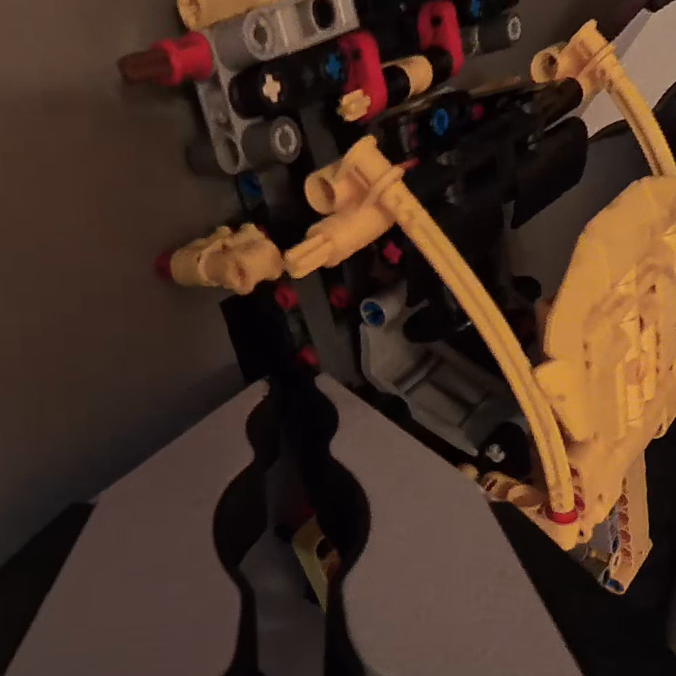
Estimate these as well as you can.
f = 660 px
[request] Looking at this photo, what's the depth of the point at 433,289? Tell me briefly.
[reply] Depth: 13.6 cm.
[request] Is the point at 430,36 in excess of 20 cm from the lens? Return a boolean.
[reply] false
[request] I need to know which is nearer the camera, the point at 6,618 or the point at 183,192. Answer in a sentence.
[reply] The point at 6,618 is closer to the camera.
